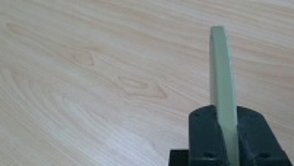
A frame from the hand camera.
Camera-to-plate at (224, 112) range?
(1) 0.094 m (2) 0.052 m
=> 1
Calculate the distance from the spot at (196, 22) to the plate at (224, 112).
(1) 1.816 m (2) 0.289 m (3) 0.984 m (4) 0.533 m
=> 2
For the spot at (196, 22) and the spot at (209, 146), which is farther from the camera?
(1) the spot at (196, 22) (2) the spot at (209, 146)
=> 1
